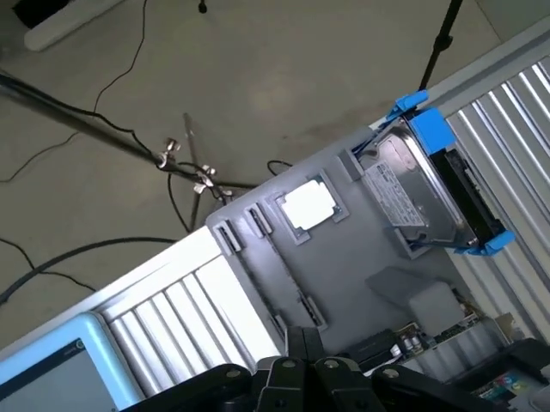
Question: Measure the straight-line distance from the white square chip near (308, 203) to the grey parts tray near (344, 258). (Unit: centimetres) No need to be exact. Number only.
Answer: 7

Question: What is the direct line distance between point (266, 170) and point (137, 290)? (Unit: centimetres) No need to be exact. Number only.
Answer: 89

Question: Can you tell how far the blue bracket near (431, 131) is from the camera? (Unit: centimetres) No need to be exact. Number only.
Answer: 21

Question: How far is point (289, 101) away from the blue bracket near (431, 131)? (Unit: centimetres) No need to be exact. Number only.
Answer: 109

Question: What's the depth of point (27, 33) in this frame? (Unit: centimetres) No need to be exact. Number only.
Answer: 126

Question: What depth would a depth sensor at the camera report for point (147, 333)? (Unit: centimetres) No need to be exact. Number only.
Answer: 37

